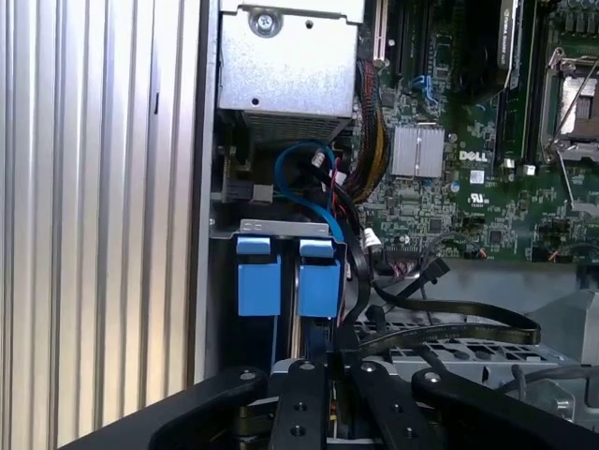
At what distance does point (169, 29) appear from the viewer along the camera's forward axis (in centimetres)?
31.9

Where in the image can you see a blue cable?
(319,208)

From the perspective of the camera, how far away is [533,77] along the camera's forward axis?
1.031 ft

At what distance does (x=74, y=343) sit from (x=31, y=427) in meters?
0.085

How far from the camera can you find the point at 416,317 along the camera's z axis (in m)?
0.332

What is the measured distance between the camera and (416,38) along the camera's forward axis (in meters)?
0.312

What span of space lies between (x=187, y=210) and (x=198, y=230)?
172 mm

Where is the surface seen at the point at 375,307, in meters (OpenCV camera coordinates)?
(0.061, 0.063, 0.296)

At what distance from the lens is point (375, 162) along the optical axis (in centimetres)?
24.7

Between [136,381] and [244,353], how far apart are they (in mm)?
130

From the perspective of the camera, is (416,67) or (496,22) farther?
(416,67)

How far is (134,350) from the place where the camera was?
334 millimetres

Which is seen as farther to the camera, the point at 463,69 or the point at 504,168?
the point at 504,168

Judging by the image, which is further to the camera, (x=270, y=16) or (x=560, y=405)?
(x=560, y=405)

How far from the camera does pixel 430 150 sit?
0.312 meters

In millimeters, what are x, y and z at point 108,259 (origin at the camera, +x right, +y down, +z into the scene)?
(-171, 27, 327)

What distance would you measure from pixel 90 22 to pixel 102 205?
156 millimetres

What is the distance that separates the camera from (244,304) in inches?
7.19
